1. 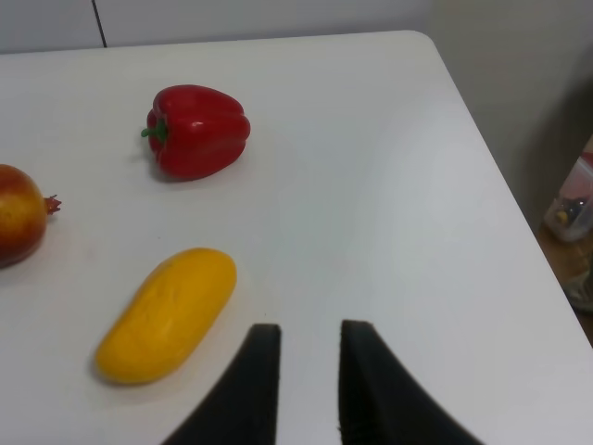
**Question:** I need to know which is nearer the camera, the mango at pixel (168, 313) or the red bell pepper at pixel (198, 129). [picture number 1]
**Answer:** The mango

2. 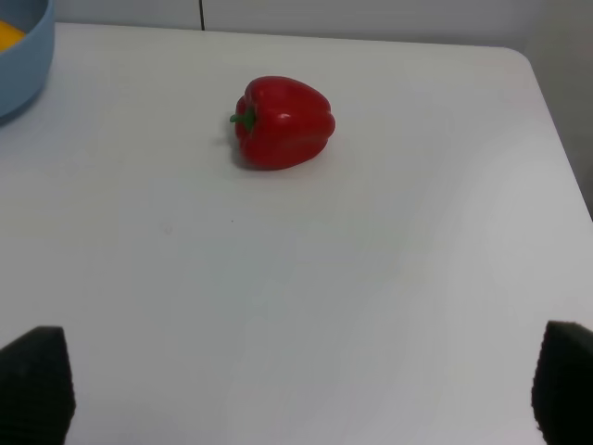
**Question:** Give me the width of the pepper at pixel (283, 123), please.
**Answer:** 0.093m

